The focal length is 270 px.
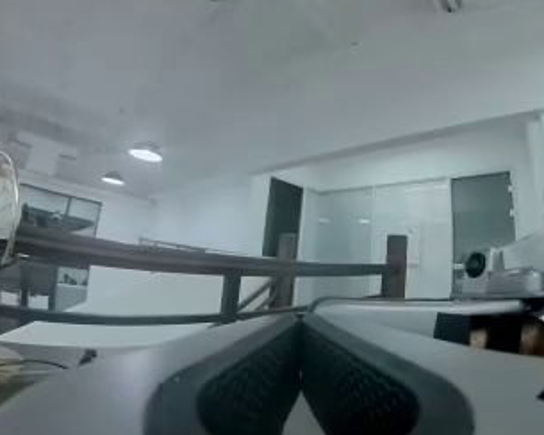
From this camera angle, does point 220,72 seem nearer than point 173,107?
Yes

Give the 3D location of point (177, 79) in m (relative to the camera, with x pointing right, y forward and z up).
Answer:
(-1.497, 3.737, 2.082)

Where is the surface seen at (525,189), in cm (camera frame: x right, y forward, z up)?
(335.5, 268.5, 27.6)

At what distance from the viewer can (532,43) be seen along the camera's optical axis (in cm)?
139.9

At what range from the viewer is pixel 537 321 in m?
0.086

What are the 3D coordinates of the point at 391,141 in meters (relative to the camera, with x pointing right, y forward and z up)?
(1.174, 2.413, 0.736)

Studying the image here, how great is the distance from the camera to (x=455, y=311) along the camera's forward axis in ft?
0.337

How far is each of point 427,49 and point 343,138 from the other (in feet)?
4.285

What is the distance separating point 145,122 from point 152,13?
2.470m

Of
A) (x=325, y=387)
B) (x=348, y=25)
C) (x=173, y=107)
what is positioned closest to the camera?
(x=325, y=387)

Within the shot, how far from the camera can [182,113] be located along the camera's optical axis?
4561mm

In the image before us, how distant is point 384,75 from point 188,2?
2.356m

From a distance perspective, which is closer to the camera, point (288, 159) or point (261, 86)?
point (288, 159)

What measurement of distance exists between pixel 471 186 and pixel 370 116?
2125 millimetres

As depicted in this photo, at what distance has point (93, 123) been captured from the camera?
15.833ft

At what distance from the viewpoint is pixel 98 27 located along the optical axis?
2722 mm

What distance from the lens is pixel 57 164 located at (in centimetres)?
525.6

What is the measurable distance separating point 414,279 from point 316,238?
2.024m

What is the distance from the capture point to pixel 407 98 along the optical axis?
2.259 metres

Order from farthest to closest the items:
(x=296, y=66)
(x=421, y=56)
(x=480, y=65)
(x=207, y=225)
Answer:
1. (x=207, y=225)
2. (x=296, y=66)
3. (x=421, y=56)
4. (x=480, y=65)

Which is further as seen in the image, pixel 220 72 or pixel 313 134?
pixel 220 72

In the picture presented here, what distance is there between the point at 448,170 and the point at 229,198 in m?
3.770

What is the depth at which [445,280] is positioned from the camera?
3.452 m
